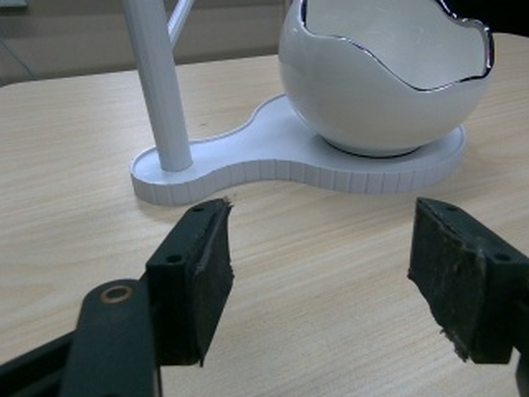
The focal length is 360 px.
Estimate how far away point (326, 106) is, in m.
0.207
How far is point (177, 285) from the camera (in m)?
0.069
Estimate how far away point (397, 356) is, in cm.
13.9
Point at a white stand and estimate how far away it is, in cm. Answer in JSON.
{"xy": [271, 149], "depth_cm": 24.6}
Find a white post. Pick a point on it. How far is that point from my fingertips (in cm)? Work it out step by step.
Where the fingertips would meet: pixel (322, 222), depth ≈ 11.4 cm
White post: pixel (157, 68), depth ≈ 19.1 cm
Ahead = object depth - fingertip depth = 19.1 - 11.4 = 7.7 cm
Right of the fingertips ≈ -8.1 cm
Down from the fingertips ≈ -7.7 cm
Straight-line distance = √(ahead² + right² + down²) = √(7.7² + (-8.1)² + (-7.7)²) = 13.6 cm
